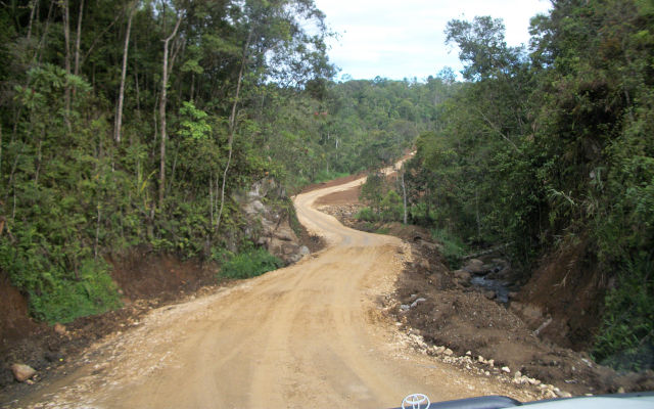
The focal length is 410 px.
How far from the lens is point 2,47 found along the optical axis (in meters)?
10.1

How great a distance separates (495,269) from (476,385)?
12.1 meters

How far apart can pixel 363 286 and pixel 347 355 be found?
448cm

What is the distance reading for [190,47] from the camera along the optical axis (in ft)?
41.2

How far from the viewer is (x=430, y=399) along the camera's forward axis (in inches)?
188

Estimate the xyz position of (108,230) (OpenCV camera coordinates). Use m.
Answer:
(-5.08, 0.61, 9.63)

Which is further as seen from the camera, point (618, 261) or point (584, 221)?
point (584, 221)

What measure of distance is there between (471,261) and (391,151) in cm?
977

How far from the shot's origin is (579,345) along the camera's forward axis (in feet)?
23.8

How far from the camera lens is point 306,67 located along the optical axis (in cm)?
1572

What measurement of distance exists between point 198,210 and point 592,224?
977cm

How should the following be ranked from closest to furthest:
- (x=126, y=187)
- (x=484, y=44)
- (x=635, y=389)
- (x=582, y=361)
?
1. (x=635, y=389)
2. (x=582, y=361)
3. (x=126, y=187)
4. (x=484, y=44)

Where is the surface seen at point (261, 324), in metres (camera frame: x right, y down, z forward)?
(-1.23, 2.23, 7.70)

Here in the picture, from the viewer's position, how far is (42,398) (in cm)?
516

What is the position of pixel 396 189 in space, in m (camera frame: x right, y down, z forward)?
(4.34, -0.92, 25.66)

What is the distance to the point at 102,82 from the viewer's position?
12805 millimetres

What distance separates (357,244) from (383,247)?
152 cm

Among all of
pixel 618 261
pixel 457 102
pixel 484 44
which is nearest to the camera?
pixel 618 261

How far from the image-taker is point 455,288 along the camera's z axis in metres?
12.1

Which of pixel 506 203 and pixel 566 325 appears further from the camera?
pixel 506 203

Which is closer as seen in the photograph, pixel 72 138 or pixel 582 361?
pixel 582 361

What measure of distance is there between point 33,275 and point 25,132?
341cm

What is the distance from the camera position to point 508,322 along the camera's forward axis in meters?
7.37
